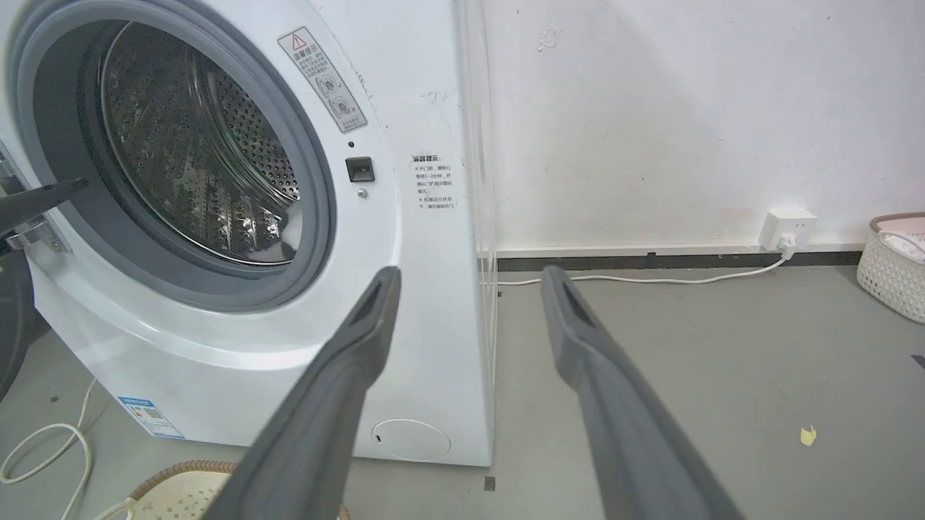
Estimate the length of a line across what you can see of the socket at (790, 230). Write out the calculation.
True size ~ 12.2 cm
Opposite edges: (762, 230), (814, 230)
Apparent size = 814 - 762 = 52 px
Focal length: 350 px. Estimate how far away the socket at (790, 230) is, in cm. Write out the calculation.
Depth = focal length * true size / apparent size = 350 * 12.2 / 52 = 82.1 cm
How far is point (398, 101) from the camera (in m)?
0.273
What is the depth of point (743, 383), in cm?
64.2
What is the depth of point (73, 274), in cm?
44.2
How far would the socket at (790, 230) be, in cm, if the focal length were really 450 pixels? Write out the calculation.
Depth = focal length * true size / apparent size = 450 * 12.2 / 52 = 105.6 cm
